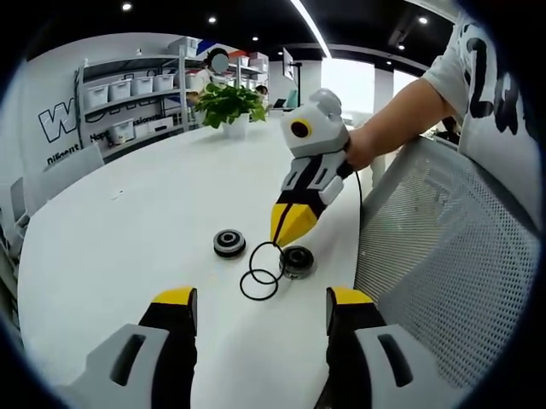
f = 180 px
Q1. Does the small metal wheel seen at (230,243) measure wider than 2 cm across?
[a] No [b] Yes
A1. [b]

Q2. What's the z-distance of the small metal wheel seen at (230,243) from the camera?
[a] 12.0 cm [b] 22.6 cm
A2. [b]

